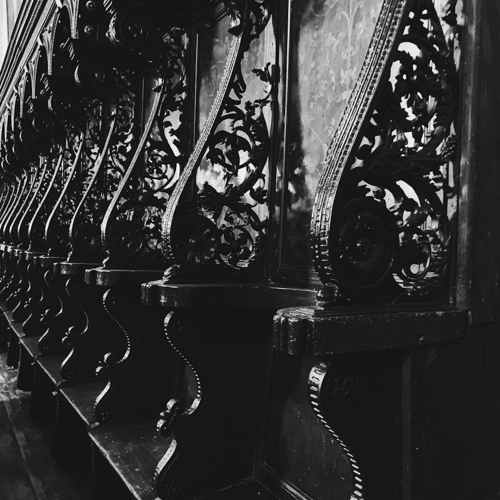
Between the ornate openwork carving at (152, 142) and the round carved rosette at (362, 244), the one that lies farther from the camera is the ornate openwork carving.
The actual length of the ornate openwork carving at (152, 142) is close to 74 cm.
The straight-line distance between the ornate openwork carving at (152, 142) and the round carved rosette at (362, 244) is 104 cm.
